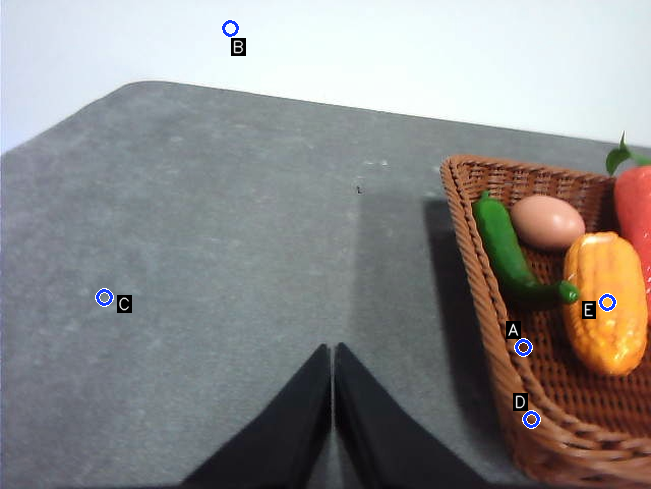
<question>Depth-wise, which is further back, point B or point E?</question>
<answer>Measured from the camera, the farther of point B and point E is point B.</answer>
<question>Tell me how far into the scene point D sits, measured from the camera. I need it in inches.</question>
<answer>The depth of point D is 7.3in.</answer>
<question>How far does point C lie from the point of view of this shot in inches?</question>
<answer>Point C appears at a camera distance of 11.8in.</answer>
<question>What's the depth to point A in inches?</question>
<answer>The range from the camera to point A is 11.5in.</answer>
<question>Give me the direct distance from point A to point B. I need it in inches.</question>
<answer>Measured in 3D, the distance from point A to point B is 23.2in.</answer>
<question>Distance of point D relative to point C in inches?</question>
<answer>From point C to point D it is 10.1in.</answer>
